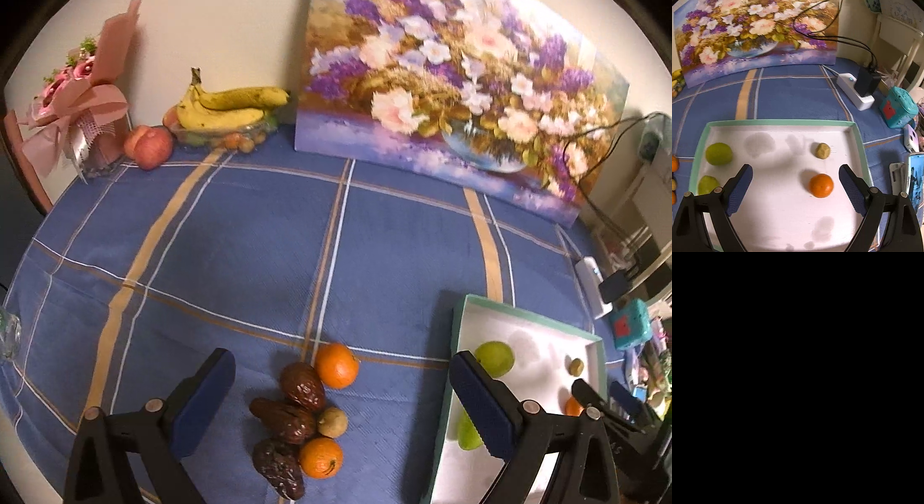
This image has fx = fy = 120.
Say the depth of the white tray seen at [779, 122]. Answer in a sentence.

The distance from the camera to the white tray seen at [779, 122] is 19.9 cm.

pixel [728, 132] vs the orange seen at [821, 185], which is further away
Answer in a sentence.

Between pixel [728, 132] and the orange seen at [821, 185], the one lying at greater depth is pixel [728, 132].

Depth comparison between pixel [834, 216] and pixel [719, 132]: which is farther? Answer in a sentence.

Out of pixel [834, 216] and pixel [719, 132], the one further from the camera is pixel [719, 132].

The small tan fruit seen at [823, 150] — depth? Answer in a sentence.

The range from the camera to the small tan fruit seen at [823, 150] is 17.6 cm.

Please estimate how far the small tan fruit seen at [823, 150] lies from the orange seen at [821, 185]. Answer in a sentence.

The straight-line distance between the small tan fruit seen at [823, 150] and the orange seen at [821, 185] is 5.5 cm.

How far from the camera would you say pixel [861, 133] is? Answer in a sentence.

The depth of pixel [861, 133] is 21.9 cm.

How far away from the viewer does pixel [825, 96] sit? Answer in a sentence.

Pixel [825, 96] is at a depth of 27.3 cm.

Find out if pixel [853, 69] is farther than 20 cm from the camera

yes

